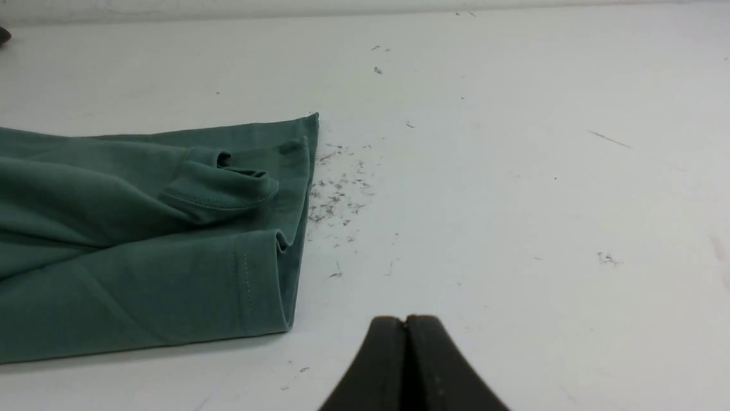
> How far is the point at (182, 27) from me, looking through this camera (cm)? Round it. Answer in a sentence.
It's 81 cm away.
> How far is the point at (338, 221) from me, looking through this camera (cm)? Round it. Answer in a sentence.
It's 41 cm away.
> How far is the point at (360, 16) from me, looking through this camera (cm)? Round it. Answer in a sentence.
It's 80 cm away.
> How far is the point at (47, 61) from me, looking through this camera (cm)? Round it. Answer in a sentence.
It's 72 cm away.
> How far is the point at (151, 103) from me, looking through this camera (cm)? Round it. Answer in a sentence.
It's 60 cm away.
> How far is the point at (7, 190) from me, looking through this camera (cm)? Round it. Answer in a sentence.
It's 36 cm away.
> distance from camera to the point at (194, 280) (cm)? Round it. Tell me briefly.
Roughly 31 cm.
